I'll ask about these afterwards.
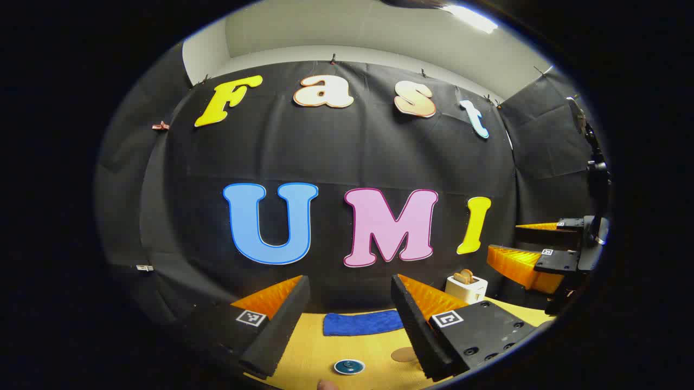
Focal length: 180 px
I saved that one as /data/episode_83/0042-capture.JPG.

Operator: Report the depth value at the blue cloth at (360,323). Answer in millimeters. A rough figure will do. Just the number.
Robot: 554
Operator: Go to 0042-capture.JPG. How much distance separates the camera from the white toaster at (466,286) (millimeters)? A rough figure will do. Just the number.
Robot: 524
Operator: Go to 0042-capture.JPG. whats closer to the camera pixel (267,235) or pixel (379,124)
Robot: pixel (267,235)
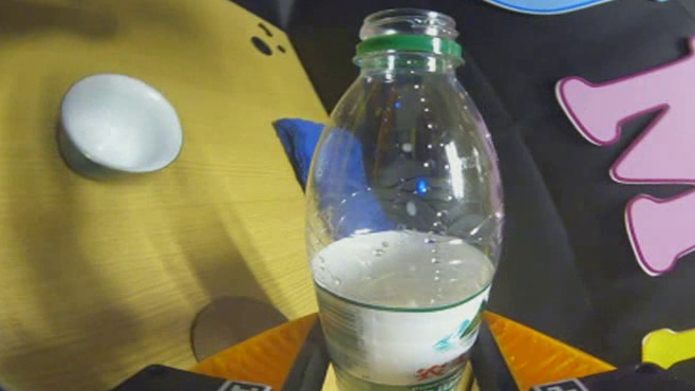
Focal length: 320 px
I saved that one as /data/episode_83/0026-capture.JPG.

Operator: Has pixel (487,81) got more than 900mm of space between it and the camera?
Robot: No.
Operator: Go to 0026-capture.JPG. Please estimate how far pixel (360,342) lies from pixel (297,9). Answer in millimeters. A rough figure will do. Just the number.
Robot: 654
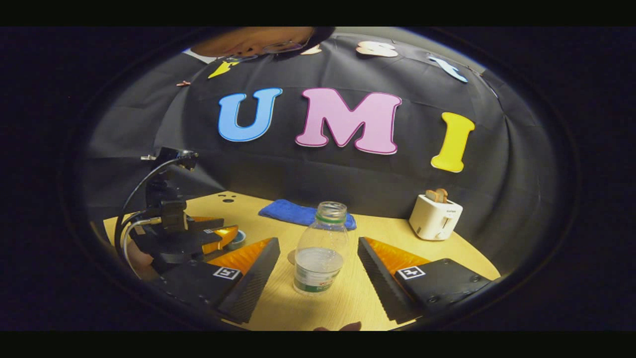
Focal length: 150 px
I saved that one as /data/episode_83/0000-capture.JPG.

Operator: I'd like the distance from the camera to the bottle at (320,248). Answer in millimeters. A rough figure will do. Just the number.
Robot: 170
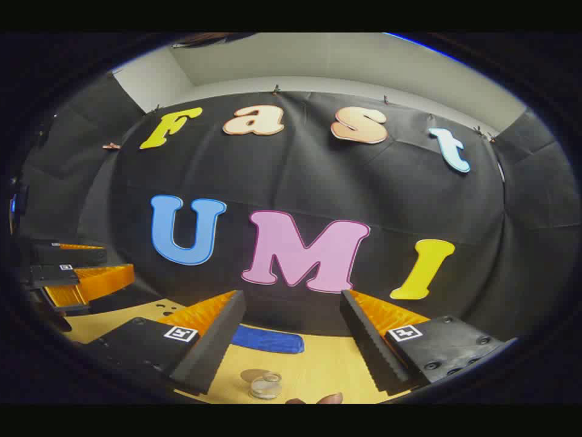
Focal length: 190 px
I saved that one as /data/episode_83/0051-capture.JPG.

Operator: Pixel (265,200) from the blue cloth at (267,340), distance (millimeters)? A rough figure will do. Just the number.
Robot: 577
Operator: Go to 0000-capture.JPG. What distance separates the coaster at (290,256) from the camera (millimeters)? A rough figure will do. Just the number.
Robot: 316
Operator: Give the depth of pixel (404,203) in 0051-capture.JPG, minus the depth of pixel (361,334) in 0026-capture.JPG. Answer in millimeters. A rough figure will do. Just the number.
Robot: 405
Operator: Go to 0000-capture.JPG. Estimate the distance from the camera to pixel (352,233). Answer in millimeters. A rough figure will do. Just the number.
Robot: 458
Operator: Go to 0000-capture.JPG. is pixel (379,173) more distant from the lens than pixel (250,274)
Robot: Yes.
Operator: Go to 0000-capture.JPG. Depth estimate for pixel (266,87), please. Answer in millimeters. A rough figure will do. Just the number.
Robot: 449
